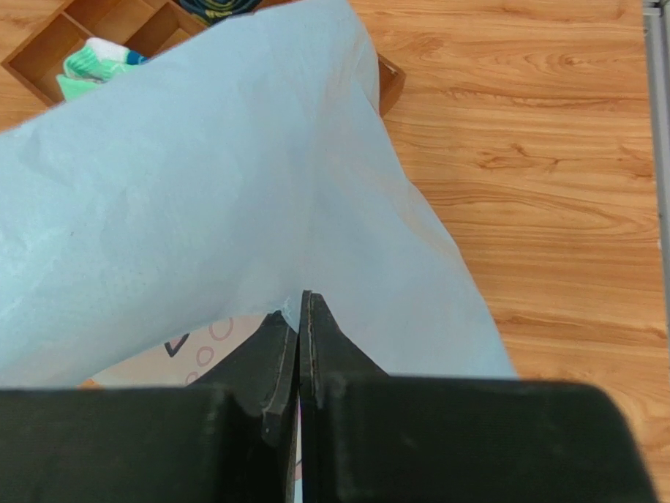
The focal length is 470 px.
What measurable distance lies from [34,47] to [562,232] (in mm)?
599

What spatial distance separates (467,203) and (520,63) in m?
0.179

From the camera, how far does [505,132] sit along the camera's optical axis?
52.4cm

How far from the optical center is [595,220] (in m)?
0.506

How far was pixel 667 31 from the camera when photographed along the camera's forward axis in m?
0.593

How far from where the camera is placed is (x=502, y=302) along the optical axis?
19.09 inches

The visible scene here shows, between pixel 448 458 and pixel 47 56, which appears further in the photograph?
pixel 47 56

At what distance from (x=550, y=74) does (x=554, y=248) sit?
199mm

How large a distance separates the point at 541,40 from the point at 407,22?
15.3 centimetres

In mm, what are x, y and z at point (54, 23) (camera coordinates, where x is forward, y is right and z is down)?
(491, -309, -251)

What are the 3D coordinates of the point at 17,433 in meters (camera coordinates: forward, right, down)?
(0.031, -0.022, 0.013)

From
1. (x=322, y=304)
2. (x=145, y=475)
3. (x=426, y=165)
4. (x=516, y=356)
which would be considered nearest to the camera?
(x=145, y=475)

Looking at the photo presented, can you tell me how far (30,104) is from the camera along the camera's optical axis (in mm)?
518

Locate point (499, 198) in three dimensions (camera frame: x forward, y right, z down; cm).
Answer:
(50.8, 17.2, -5.6)

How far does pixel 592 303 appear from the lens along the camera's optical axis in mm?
487

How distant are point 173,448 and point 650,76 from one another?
686 millimetres

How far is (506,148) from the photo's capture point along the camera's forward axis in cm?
52.0

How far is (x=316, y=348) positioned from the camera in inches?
3.86

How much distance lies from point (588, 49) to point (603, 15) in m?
0.049

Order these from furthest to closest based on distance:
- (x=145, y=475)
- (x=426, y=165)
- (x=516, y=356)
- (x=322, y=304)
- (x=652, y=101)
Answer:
(x=652, y=101) → (x=426, y=165) → (x=516, y=356) → (x=322, y=304) → (x=145, y=475)

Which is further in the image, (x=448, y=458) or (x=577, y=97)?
(x=577, y=97)

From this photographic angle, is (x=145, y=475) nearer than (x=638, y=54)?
Yes

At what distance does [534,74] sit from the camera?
54.0 centimetres
